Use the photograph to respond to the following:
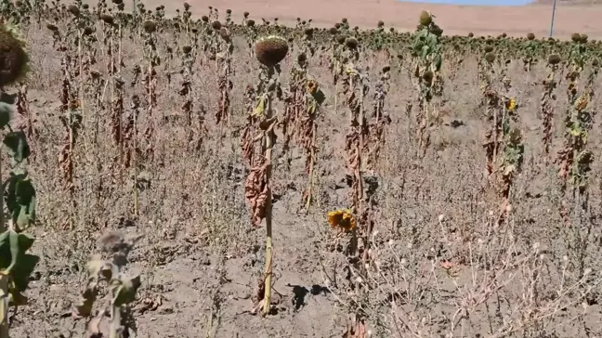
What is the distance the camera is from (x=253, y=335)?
11.7ft

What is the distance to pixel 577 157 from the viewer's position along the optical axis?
19.4 ft

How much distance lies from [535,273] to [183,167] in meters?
3.50

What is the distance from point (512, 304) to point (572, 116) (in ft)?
11.0

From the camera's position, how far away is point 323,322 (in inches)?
147

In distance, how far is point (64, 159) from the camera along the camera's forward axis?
523 cm

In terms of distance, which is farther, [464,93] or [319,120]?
[464,93]

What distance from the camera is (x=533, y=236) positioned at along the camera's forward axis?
5109mm

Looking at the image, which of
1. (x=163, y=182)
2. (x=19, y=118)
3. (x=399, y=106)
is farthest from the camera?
(x=399, y=106)

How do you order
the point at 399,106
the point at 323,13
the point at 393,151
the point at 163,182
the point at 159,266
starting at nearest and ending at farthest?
the point at 159,266 → the point at 163,182 → the point at 393,151 → the point at 399,106 → the point at 323,13

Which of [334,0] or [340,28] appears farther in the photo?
[334,0]

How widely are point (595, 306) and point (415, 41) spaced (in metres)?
5.26

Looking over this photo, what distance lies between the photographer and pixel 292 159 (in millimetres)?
7480

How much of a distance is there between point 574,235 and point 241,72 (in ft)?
31.9

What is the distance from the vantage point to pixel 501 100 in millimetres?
6449

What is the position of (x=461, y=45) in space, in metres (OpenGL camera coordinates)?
(5.65, 4.37, -21.22)

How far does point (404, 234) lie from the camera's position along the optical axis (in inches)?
186

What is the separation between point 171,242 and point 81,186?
1.26 meters

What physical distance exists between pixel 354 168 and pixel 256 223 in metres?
0.84

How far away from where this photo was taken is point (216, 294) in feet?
10.9

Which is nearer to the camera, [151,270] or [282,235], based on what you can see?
[151,270]

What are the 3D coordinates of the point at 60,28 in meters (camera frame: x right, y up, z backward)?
(-6.41, 3.76, -16.06)

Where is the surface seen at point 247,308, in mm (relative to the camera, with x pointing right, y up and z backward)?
(-344, -900, -3875)
